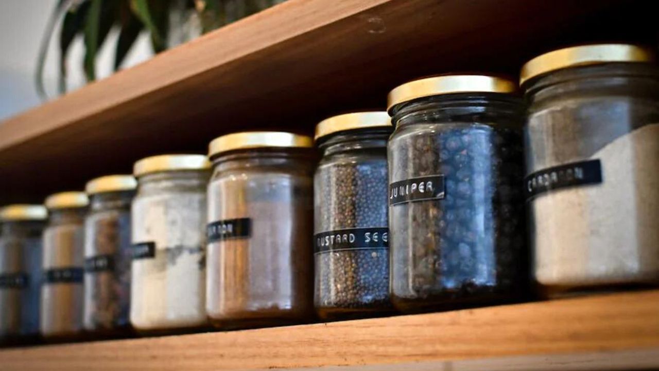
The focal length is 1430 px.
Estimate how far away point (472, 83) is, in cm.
74.2
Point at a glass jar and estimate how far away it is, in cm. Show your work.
Location: (455, 194)
Opposite edges: (455, 307), (457, 75)
Span in pixels = sqrt((457 - 455)^2 + (307 - 75)^2) = 232 px
Real span ≈ 11.8 cm
Depth = focal length * real span / span in pixels = 1430 * 11.8 / 232 = 72.7 cm
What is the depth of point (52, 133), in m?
0.969
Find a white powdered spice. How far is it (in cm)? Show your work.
Location: (173, 255)
Opposite edges: (165, 328), (176, 180)
Span in pixels = sqrt((176 - 165)^2 + (328 - 180)^2) = 148 px
Real span ≈ 9.3 cm
Depth = focal length * real span / span in pixels = 1430 * 9.3 / 148 = 89.9 cm
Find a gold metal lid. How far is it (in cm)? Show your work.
Location: (584, 58)
Opposite edges: (522, 67), (648, 49)
Span in pixels = sqrt((648 - 522)^2 + (67 - 49)^2) = 127 px
Real span ≈ 6.3 cm
Depth = focal length * real span / span in pixels = 1430 * 6.3 / 127 = 70.9 cm
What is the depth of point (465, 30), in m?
0.779
